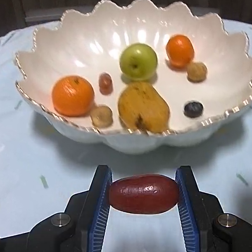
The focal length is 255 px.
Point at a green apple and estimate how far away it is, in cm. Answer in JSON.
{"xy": [139, 62], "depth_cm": 30.3}
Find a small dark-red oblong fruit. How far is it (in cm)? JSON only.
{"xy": [143, 194], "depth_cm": 10.7}
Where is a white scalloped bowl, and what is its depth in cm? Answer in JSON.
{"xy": [208, 93], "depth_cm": 31.4}
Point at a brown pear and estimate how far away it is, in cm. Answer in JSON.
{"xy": [143, 107], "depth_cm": 24.4}
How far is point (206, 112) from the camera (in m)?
0.285
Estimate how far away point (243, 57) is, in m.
0.296
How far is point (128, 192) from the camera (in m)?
0.108
